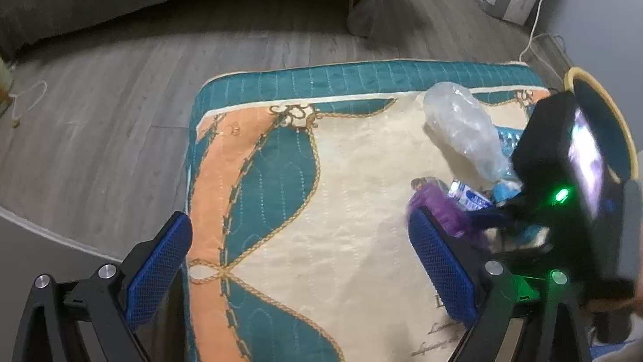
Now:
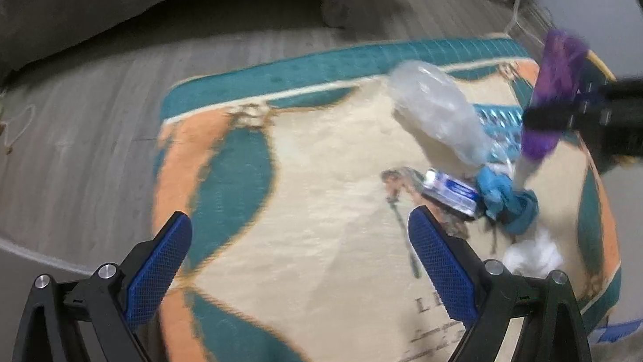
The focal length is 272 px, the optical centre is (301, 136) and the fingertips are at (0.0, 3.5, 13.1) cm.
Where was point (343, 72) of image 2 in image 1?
[381, 84]
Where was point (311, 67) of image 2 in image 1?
[351, 76]
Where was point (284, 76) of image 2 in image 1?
[326, 81]
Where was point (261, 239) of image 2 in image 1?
[300, 233]
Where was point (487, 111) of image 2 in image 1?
[505, 133]
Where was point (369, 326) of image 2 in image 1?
[393, 318]
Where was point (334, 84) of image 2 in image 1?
[373, 95]
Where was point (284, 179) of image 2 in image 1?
[324, 179]
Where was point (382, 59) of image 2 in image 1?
[415, 76]
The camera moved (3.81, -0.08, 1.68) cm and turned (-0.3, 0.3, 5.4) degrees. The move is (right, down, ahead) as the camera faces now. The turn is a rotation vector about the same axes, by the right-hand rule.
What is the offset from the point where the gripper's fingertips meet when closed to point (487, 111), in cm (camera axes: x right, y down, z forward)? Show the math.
Match in image 1: (505, 133)
Lens distortion: too large to triangulate
Depth: about 24.1 cm
Right of the camera: about 19.9 cm
Down from the camera: about -2.7 cm
Offset = (right, down, depth) - fingertips = (19.9, -2.7, 24.1) - (0.0, 3.5, 13.1) = (19.9, -6.2, 11.0) cm
Is that point where the fingertips would close? no
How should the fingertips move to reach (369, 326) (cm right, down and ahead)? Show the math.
Match in image 1: (393, 318)
Lens distortion: too large to triangulate
Depth: about 16.2 cm
Right of the camera: about 5.1 cm
Down from the camera: about 14.0 cm
Offset = (right, down, depth) - fingertips = (5.1, 14.0, 16.2) - (0.0, 3.5, 13.1) = (5.1, 10.5, 3.1) cm
Is that point where the fingertips would close? no
